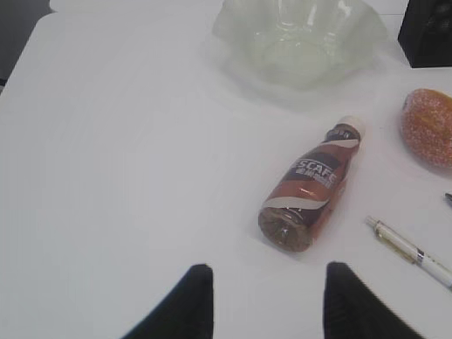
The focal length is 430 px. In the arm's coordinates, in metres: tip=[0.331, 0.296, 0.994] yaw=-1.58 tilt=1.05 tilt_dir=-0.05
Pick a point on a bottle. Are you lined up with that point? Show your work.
Bottle: pixel (313, 183)
Spot straight below the gripper: below the image
Offset right in the image ~ 0.055 m
Offset up in the image ~ 0.191 m
Image right, in the arm's axes = (cos(yaw), sin(yaw)) = (cos(-1.58), sin(-1.58)) = (-0.009, -1.000)
Image up, in the arm's axes = (-sin(yaw), cos(yaw)) = (1.000, -0.009)
Move = offset right * image right + offset up * image up = 0.055 * (-0.009, -1.000) + 0.191 * (1.000, -0.009) = (0.191, -0.057) m
Target = tip + move = (0.331, 0.296) + (0.191, -0.057) = (0.522, 0.239) m
Length of the move = sqrt(0.191**2 + (-0.057)**2) = 0.199 m
Lined up (within 0.02 m)? 0.199 >= 0.02, so no
